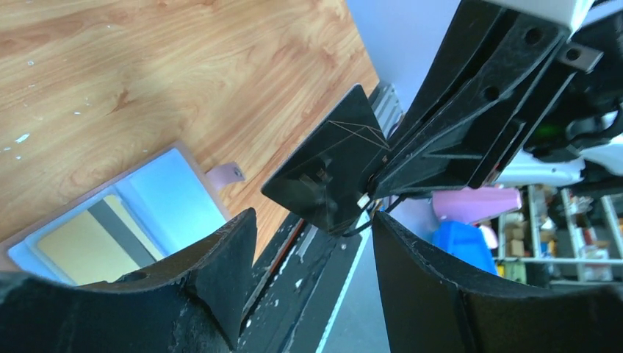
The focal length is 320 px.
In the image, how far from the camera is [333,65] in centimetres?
54.7

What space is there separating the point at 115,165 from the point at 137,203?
0.035 m

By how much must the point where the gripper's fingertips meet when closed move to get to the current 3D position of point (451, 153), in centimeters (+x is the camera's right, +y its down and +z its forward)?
(7.9, -3.3, 3.4)

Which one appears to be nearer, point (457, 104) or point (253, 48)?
point (457, 104)

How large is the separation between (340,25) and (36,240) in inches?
21.82

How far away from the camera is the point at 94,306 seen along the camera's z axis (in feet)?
0.140

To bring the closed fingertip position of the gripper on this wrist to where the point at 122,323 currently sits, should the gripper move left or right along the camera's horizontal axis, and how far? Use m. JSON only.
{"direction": "left", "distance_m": 0.029}

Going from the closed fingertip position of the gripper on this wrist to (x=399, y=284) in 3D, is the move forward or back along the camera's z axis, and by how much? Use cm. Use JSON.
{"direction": "back", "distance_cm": 4.9}

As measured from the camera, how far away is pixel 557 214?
436.5 centimetres

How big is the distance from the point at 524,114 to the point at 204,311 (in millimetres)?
201

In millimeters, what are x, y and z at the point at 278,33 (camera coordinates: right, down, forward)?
(-54, -203, 440)

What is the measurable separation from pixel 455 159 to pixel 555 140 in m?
0.135

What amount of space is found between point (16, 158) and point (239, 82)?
8.58 inches

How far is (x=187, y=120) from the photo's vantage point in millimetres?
308

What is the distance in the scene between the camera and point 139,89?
275 mm

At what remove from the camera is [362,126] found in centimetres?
13.6

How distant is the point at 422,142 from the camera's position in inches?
6.51

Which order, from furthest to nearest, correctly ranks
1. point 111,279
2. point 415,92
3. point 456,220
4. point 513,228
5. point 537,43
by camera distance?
point 513,228 > point 456,220 > point 415,92 > point 111,279 > point 537,43

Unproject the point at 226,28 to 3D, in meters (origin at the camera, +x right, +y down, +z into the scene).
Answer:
(-0.105, -0.175, 0.365)

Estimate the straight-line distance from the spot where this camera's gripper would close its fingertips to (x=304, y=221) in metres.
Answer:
0.289

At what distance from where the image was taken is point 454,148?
0.614 ft

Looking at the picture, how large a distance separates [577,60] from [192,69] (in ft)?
1.012

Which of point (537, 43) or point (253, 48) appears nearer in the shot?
point (537, 43)

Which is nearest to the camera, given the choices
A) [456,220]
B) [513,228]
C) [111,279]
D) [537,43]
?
[537,43]

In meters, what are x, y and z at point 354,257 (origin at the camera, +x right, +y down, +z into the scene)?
(0.059, 0.122, 0.504)

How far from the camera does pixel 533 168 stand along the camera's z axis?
0.451 meters

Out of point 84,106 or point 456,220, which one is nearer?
point 84,106
